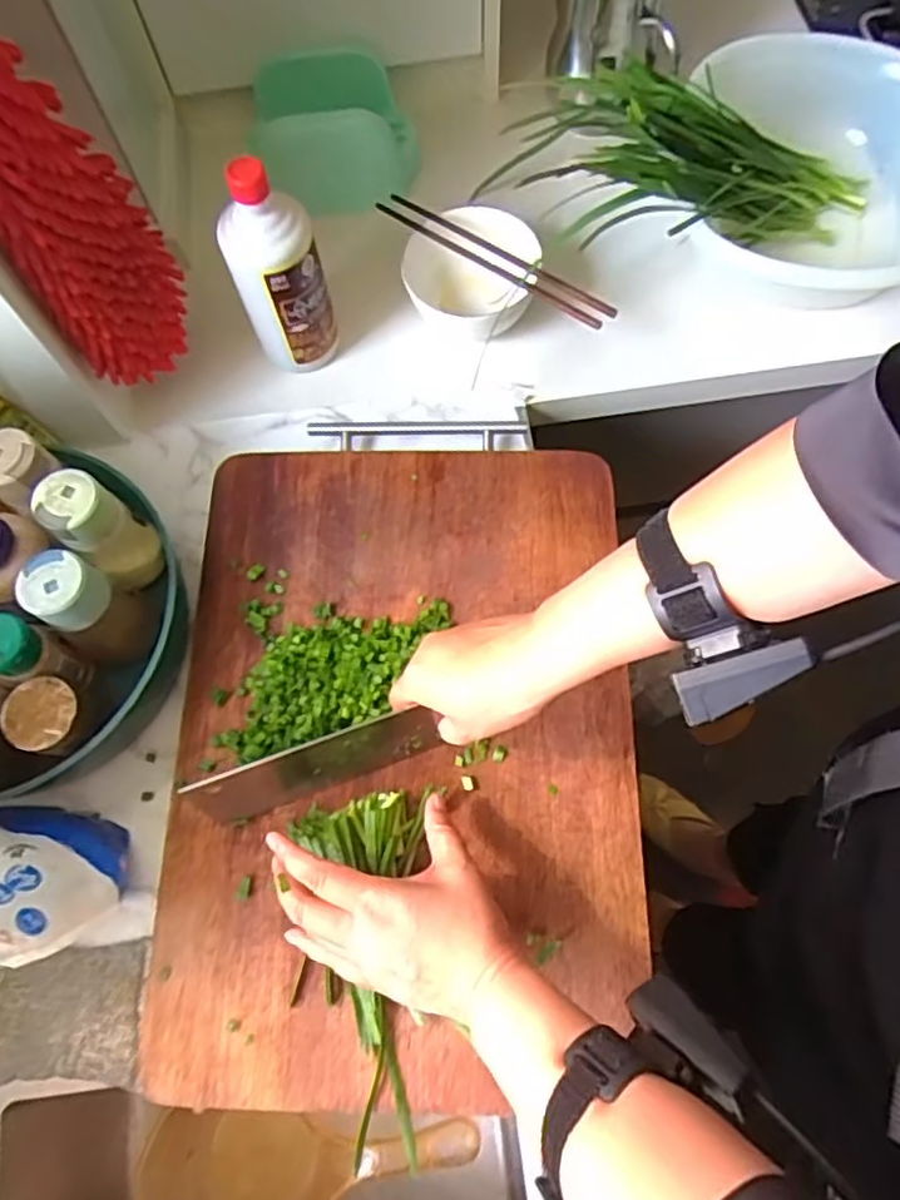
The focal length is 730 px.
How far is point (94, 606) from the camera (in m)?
0.518
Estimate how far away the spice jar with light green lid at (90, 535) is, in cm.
55.9
